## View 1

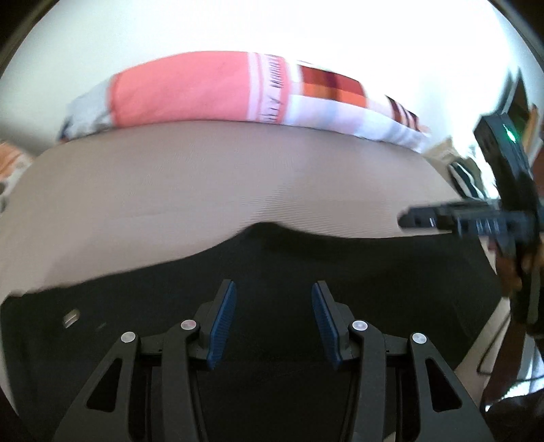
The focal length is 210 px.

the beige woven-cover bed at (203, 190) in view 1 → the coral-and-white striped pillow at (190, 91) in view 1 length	229 mm
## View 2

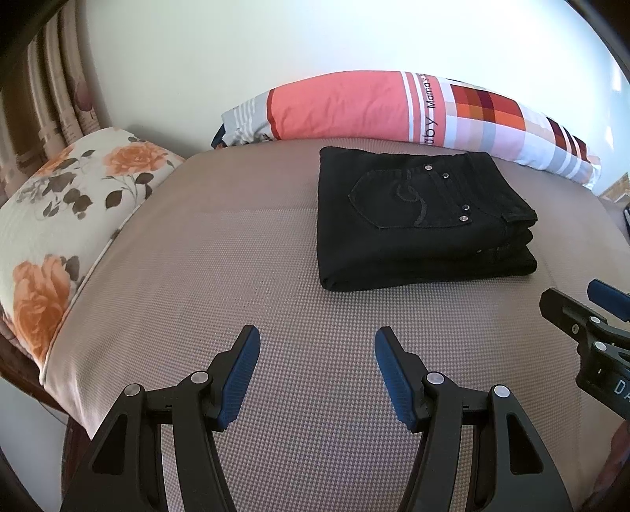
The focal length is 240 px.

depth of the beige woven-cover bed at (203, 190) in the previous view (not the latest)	243 mm
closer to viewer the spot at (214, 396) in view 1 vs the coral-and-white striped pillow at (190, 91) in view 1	the spot at (214, 396) in view 1
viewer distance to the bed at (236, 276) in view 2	250 mm
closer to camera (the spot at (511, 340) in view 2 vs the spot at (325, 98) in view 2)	the spot at (511, 340) in view 2
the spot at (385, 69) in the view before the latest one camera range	401 mm
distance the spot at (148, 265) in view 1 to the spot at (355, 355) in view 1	180 mm
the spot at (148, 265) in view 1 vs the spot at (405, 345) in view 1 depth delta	104 mm
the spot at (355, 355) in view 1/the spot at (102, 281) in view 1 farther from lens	the spot at (102, 281) in view 1
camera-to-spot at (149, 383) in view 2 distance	174 mm
